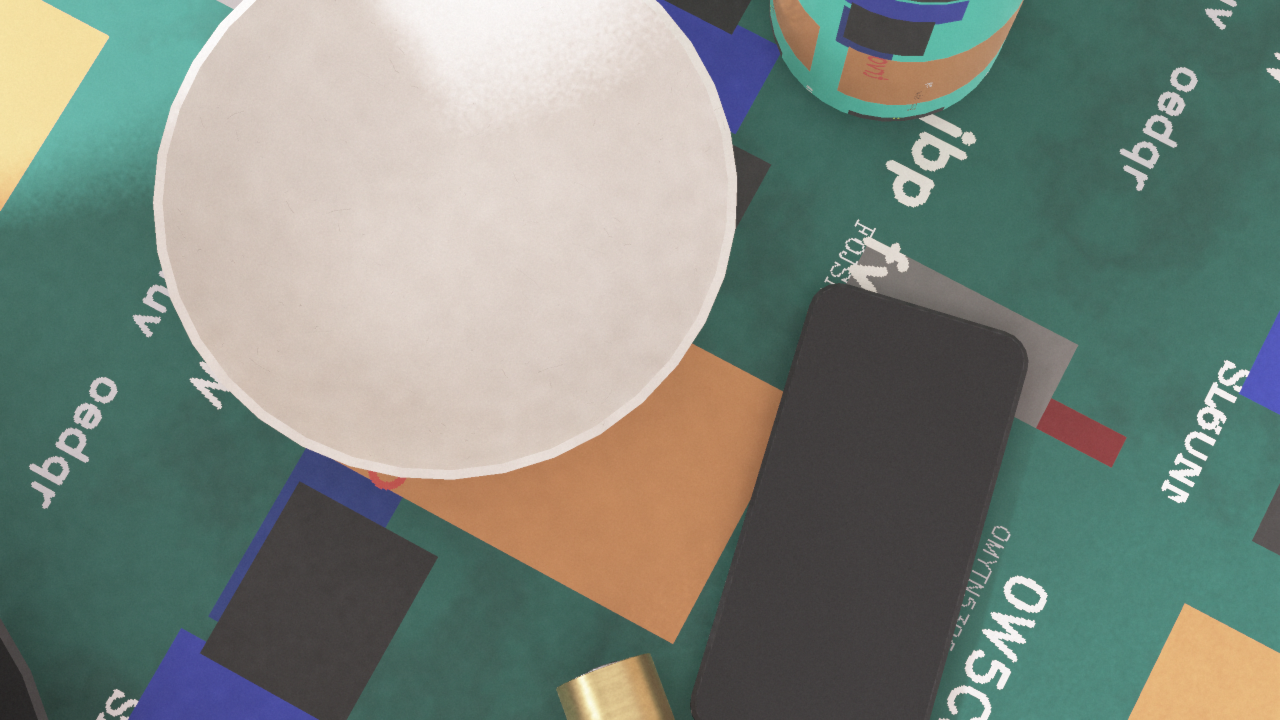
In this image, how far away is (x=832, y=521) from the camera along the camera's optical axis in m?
0.733

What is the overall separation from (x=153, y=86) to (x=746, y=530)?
0.863 feet

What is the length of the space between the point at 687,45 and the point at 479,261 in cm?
11.0

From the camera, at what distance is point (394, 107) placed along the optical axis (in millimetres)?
763

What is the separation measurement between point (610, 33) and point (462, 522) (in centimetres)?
17.3

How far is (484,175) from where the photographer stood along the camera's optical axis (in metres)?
0.763

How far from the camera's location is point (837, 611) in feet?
2.384

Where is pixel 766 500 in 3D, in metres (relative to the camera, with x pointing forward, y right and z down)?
(0.734, 0.043, 0.047)

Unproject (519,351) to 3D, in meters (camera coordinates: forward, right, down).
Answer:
(0.748, -0.041, -0.003)

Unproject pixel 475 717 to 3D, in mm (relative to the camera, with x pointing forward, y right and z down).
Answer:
(728, -55, 120)

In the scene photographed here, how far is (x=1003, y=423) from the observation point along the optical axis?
0.740m

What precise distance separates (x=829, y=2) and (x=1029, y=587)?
0.687 feet

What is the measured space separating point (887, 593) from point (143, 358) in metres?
0.268

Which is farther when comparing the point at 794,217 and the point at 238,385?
the point at 794,217

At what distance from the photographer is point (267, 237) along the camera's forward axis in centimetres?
74.3

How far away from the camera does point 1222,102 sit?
772 mm

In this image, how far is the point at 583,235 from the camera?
2.483 feet

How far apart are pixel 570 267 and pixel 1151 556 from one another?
222 millimetres

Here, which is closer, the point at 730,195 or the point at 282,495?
the point at 730,195

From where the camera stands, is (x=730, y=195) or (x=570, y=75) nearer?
(x=730, y=195)

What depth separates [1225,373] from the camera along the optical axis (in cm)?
75.2
